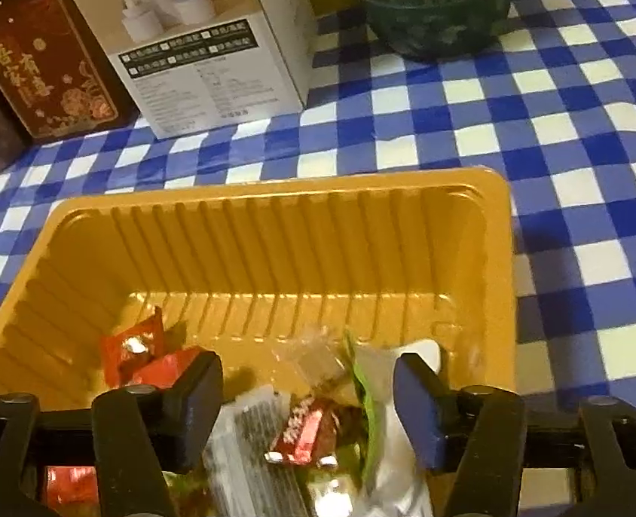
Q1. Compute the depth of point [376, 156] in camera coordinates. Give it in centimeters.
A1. About 37.6 cm

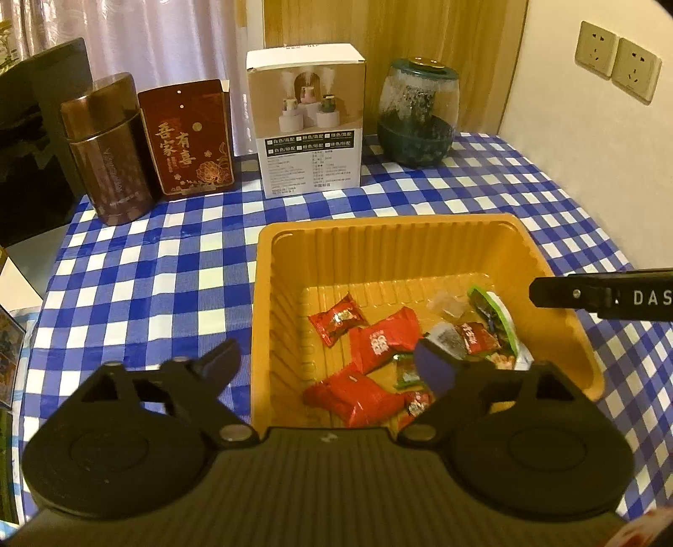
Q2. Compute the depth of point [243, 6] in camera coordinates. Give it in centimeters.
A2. About 54.6 cm

